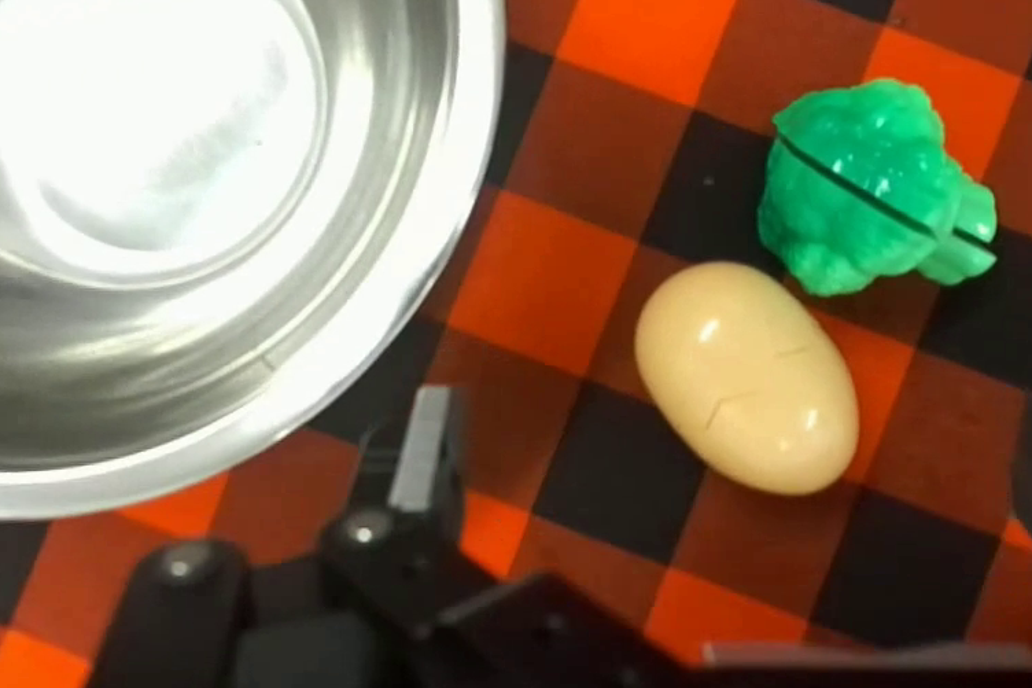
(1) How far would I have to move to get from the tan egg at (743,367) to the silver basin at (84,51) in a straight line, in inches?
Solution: Around 7.8 in, point to point.
